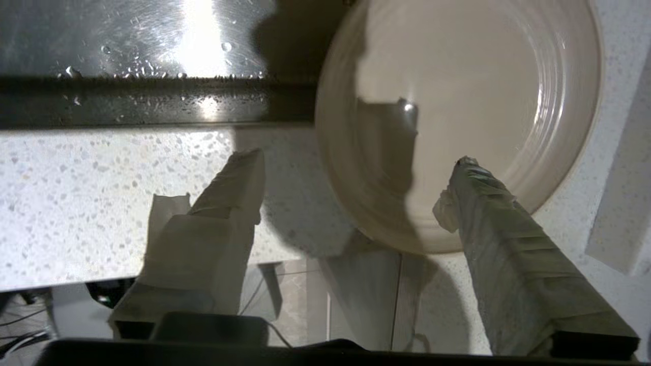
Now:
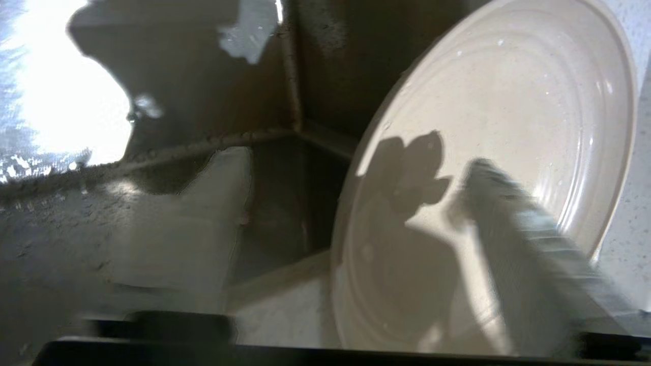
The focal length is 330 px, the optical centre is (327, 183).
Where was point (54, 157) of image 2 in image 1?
[170, 66]
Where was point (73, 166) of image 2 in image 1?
[180, 75]
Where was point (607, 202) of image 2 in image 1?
[576, 139]
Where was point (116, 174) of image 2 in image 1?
[206, 84]
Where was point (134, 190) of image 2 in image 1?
[215, 96]
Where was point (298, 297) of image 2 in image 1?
[299, 137]
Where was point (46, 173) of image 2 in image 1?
[162, 76]
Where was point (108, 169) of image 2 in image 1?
[201, 80]
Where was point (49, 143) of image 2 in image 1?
[168, 53]
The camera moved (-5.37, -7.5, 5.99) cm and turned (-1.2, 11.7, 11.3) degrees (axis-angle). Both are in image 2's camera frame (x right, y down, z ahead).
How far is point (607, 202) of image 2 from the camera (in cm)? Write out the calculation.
Match in image 1: (576, 139)
Lens distortion: small
Without the rotation = (576, 139) rotated by (1.2, -11.7, -11.3) degrees = (472, 101)
Parallax in x = 472 - 607 = -135 px
Pixels from centre = 472 - 327 = 145 px
Depth = (focal length · move right - pixels from centre · move ahead) / parallax = (330 · (-5.37) - 145 · 5.99) / (-135) = (-1772.1 - 868.55) / (-135) = -2640.65 / (-135) = 19.6 cm
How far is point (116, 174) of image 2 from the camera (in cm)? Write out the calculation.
Match in image 1: (206, 84)
Lens distortion: small
Without the rotation = (206, 84) rotated by (1.2, -11.7, -11.3) degrees = (101, 101)
Parallax in y = 101 - 174 = -73 px
Pixels from centre = 101 - 183 = -82 px
Depth = (focal length · move down - pixels from centre · move ahead) / parallax = (330 · (-7.5) - (-82) · 5.99) / (-73) = (-2475 - (-491.18)) / (-73) = -1983.82 / (-73) = 27.2 cm
